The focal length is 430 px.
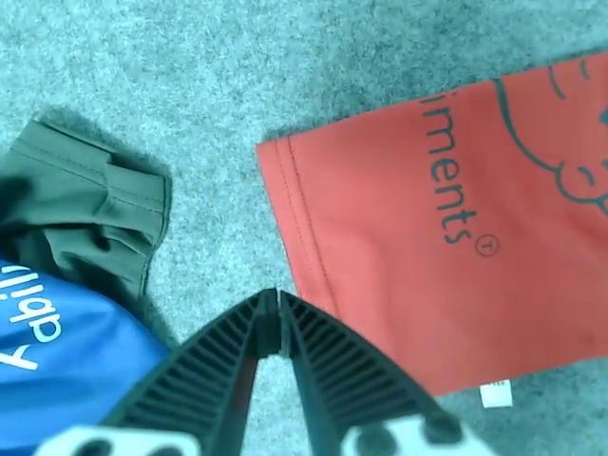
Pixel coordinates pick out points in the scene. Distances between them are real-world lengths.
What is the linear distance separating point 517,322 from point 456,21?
0.152 m

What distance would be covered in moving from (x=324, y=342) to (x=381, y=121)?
130 mm

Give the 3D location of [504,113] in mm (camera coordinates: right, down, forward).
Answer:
(94, -54, 201)

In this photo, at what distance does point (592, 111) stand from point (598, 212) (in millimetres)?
48

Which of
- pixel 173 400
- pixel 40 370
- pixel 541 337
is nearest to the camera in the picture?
pixel 173 400

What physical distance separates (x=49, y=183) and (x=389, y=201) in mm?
166

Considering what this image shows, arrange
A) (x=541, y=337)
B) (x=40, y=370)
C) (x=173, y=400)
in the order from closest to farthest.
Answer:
(x=173, y=400) < (x=40, y=370) < (x=541, y=337)

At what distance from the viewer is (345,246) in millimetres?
217

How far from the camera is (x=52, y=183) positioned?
0.209m

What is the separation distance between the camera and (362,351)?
0.099 m

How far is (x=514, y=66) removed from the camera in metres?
0.200

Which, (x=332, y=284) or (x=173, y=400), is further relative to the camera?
(x=332, y=284)

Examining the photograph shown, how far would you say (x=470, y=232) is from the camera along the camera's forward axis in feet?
0.706

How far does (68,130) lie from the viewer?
0.205m

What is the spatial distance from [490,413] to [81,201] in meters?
0.241

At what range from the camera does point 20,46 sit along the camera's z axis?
20.8cm

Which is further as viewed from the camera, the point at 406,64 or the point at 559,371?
the point at 559,371

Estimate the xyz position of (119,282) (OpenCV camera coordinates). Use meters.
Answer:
(-0.093, 0.027, 0.217)

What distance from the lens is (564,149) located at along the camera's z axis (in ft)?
0.665

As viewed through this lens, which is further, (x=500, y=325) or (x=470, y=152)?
(x=500, y=325)

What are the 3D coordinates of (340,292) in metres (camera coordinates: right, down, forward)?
(0.020, 0.033, 0.223)

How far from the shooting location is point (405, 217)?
21.4 cm

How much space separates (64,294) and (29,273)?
18 mm
